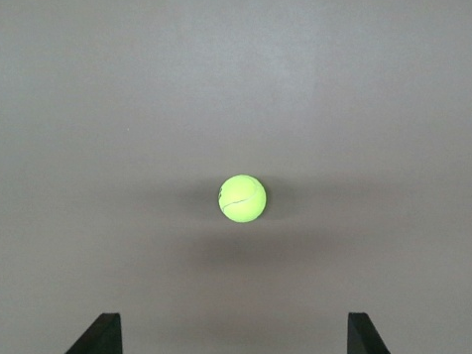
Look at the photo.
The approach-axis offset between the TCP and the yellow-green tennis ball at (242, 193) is 34 cm.
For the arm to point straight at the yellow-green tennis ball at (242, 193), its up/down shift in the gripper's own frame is 1 cm up.
